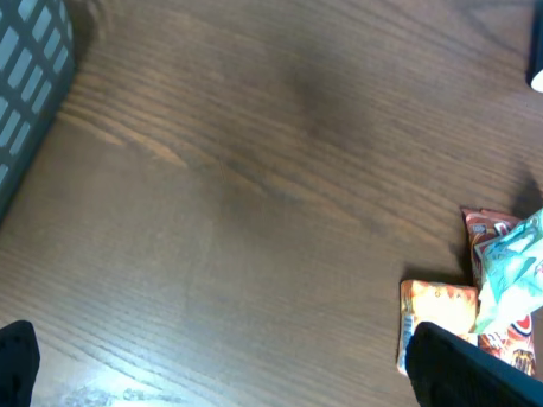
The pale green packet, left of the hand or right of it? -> Right.
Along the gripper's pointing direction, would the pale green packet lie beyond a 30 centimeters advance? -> No.
